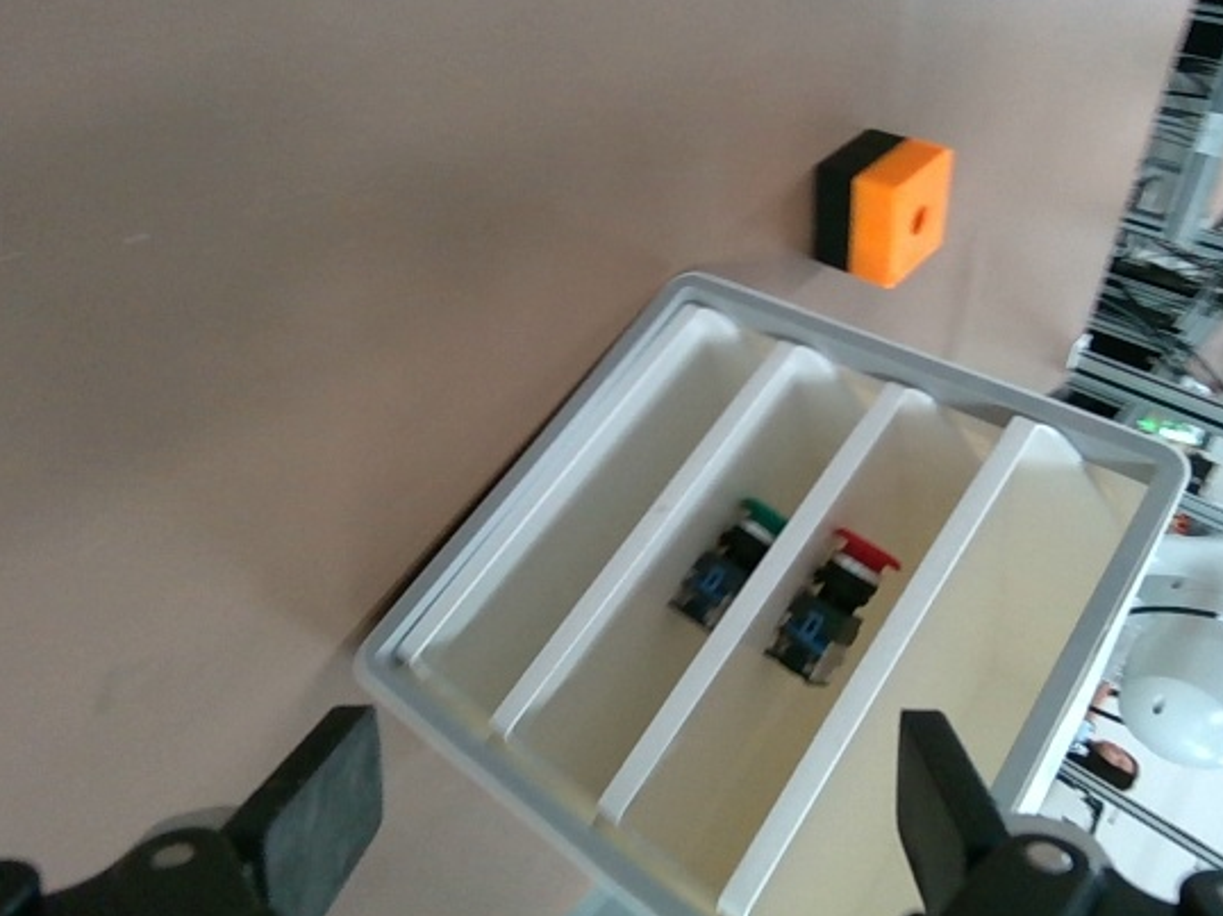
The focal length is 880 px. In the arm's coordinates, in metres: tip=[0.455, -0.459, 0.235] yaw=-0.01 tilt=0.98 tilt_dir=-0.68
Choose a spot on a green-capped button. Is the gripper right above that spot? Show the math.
Green-capped button: at (721, 558)
Where the gripper would land: (103, 340)
Offset right in the image ~ 0.217 m
Offset up in the image ~ -0.210 m
Image right, in the arm's axes = (cos(yaw), sin(yaw)) = (cos(-0.01), sin(-0.01)) = (1.000, -0.010)
Image up, in the arm's axes = (-sin(yaw), cos(yaw)) = (0.010, 1.000)
Move = offset right * image right + offset up * image up = 0.217 * (1.000, -0.010) + (-0.210) * (0.010, 1.000) = (0.215, -0.212) m
Target = tip + move = (0.455, -0.459) + (0.215, -0.212) = (0.670, -0.671) m
Distance to move = sqrt(0.215**2 + (-0.212)**2) = 0.302 m
Lined up (within 0.02 m)? 0.302 >= 0.02, so no
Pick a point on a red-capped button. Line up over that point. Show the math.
Red-capped button: at (837, 605)
Where the gripper would land: (103, 340)
Offset right in the image ~ 0.217 m
Offset up in the image ~ -0.196 m
Image right, in the arm's axes = (cos(yaw), sin(yaw)) = (cos(-0.01), sin(-0.01)) = (1.000, -0.010)
Image up, in the arm's axes = (-sin(yaw), cos(yaw)) = (0.010, 1.000)
Move = offset right * image right + offset up * image up = 0.217 * (1.000, -0.010) + (-0.196) * (0.010, 1.000) = (0.215, -0.198) m
Target = tip + move = (0.455, -0.459) + (0.215, -0.198) = (0.670, -0.657) m
Distance to move = sqrt(0.215**2 + (-0.198)**2) = 0.292 m
Lined up to begin with (within 0.02 m)? 0.292 >= 0.02, so no
